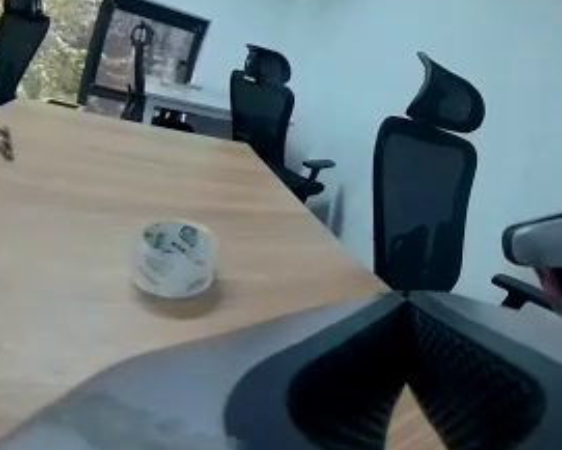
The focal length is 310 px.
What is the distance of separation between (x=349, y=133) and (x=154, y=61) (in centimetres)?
195.5

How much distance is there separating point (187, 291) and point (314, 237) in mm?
295

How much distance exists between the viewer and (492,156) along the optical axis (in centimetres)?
96.2

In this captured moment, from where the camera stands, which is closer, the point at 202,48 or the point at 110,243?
the point at 110,243

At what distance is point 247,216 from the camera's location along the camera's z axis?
63.6 cm

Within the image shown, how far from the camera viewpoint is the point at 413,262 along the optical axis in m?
0.692

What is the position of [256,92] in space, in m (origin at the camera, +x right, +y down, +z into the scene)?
(-0.149, -0.635, 1.492)

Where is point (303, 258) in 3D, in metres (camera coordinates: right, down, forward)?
(0.037, 0.055, 0.543)

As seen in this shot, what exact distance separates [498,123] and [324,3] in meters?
2.010

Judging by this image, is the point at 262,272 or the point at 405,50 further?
the point at 405,50

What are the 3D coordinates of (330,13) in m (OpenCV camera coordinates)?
(0.297, -1.631, 2.076)

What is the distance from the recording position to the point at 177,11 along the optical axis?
2.376m

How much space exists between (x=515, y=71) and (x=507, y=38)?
0.525 ft

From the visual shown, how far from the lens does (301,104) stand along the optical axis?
2391 mm

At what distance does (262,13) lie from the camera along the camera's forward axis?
2.444 meters

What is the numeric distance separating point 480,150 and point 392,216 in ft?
2.317

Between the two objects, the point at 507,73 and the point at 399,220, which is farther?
the point at 507,73

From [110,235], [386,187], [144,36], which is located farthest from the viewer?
[144,36]

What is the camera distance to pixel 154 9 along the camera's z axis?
2.357m

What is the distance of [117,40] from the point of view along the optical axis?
2.453 meters

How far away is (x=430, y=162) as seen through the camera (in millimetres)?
659

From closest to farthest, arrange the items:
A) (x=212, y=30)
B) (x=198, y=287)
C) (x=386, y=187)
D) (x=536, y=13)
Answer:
1. (x=198, y=287)
2. (x=386, y=187)
3. (x=536, y=13)
4. (x=212, y=30)

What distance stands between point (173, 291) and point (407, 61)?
1.516m
